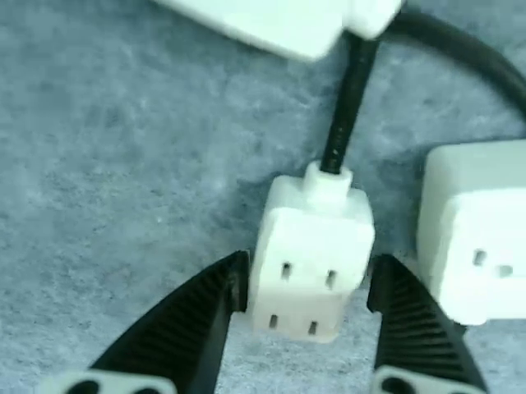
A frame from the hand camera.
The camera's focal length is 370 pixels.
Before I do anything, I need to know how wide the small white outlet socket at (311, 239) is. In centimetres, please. 3.4
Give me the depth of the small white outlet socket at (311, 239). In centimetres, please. 10.8
